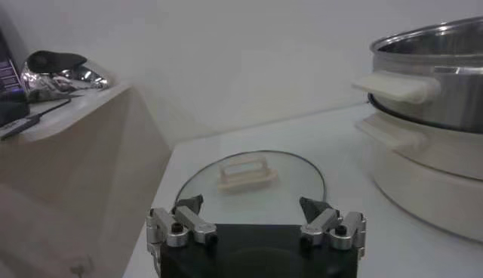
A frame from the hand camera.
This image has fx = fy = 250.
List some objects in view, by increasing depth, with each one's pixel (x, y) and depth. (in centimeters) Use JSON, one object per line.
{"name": "white cooking pot", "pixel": [453, 203], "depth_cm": 28.6}
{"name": "shiny silver object", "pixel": [450, 54], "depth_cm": 40.2}
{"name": "glass pot lid", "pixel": [262, 186], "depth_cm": 47.2}
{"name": "shiny silver object", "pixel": [38, 87], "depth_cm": 57.4}

